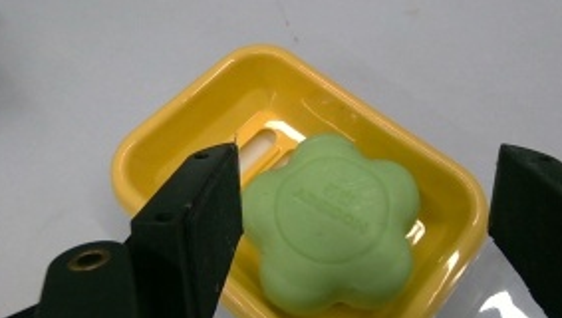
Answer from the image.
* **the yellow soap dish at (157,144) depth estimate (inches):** 7.2
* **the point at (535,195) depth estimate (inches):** 3.1
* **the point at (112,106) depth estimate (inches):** 9.1
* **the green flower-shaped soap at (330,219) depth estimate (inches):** 5.6
